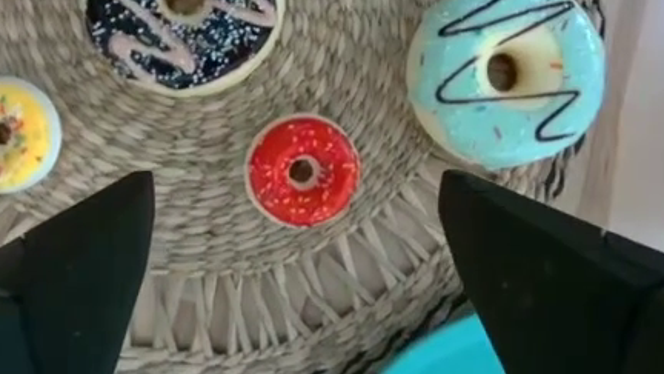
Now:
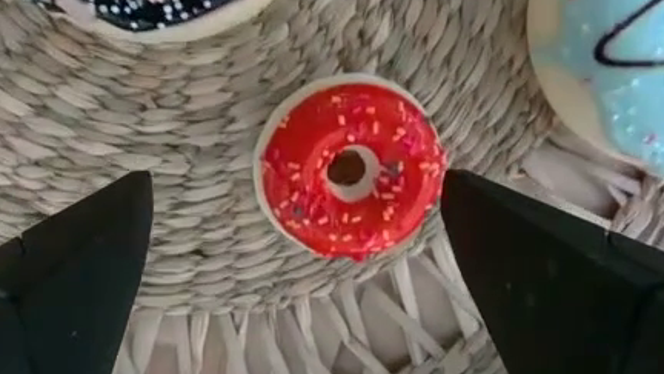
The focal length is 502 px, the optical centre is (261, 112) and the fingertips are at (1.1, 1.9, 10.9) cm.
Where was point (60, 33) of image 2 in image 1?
[125, 93]
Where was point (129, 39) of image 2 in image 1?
[170, 95]
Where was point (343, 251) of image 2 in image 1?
[299, 220]
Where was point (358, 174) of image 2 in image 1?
[309, 175]
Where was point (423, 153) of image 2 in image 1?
[344, 157]
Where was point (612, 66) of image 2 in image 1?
[445, 103]
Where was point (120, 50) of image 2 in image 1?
[162, 103]
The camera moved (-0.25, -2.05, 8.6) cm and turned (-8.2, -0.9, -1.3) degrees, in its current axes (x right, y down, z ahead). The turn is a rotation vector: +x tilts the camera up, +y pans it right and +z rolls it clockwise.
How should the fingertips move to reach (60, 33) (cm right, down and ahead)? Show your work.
Same point in image 1: (125, 93)
Lens distortion: small
Corrected for the turn = (125, 93) rotated by (8.2, 0.9, 1.3) degrees = (133, 17)
Parallax in x = 133 − 60 = 73 px
Pixels from centre = 133 − 261 = -128 px
Depth = (focal length × move right − pixels from centre × move ahead) / parallax = (502 × (-0.25) − (-128) × 8.6) / 73 = (-125.5 − (-1100.8)) / 73 = 975.3 / 73 = 13.4 cm
Right of the camera = (x − centre x) × depth / focal length = (60 − 261) × 13.4 / 502 = -5.4 cm
Down from the camera = (y − centre y) × depth / focal length = (33 − 112) × 13.4 / 502 = -2.1 cm
Offset = (right, down, depth) − fingertips = (-5.4, -2.1, 13.4) − (1.1, 1.9, 10.9) = (-6.5, -4.0, 2.5) cm
Between the fingers? no
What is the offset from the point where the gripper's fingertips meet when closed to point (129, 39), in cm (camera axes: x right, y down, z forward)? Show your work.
Same point in image 1: (170, 95)
Lens distortion: small
Corrected for the turn = (170, 95) rotated by (8.2, 0.9, 1.3) degrees = (178, 20)
Parallax in x = 178 − 129 = 49 px
Pixels from centre = 178 − 261 = -83 px
Depth = (focal length × move right − pixels from centre × move ahead) / parallax = (502 × (-0.25) − (-83) × 8.6) / 49 = (-125.5 − (-713.8)) / 49 = 588.3 / 49 = 12.0 cm
Right of the camera = (x − centre x) × depth / focal length = (129 − 261) × 12.0 / 502 = -3.2 cm
Down from the camera = (y − centre y) × depth / focal length = (39 − 112) × 12.0 / 502 = -1.7 cm
Offset = (right, down, depth) − fingertips = (-3.2, -1.7, 12.0) − (1.1, 1.9, 10.9) = (-4.3, -3.6, 1.1) cm
Between the fingers? no
